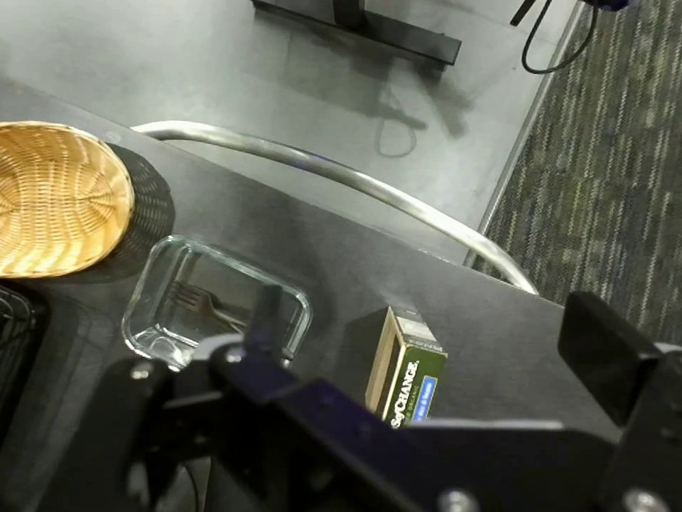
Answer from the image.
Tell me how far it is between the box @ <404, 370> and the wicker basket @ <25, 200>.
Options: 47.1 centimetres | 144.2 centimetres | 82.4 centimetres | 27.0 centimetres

47.1 centimetres

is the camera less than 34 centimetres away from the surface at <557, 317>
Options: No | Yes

No

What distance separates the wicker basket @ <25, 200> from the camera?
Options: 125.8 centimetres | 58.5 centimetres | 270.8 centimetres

58.5 centimetres

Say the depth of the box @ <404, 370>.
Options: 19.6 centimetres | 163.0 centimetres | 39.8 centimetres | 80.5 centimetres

39.8 centimetres

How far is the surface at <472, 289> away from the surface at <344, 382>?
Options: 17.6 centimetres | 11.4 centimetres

17.6 centimetres

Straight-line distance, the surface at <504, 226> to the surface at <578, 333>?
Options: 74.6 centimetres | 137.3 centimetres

137.3 centimetres

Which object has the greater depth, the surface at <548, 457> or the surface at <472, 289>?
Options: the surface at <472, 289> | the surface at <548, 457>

the surface at <472, 289>

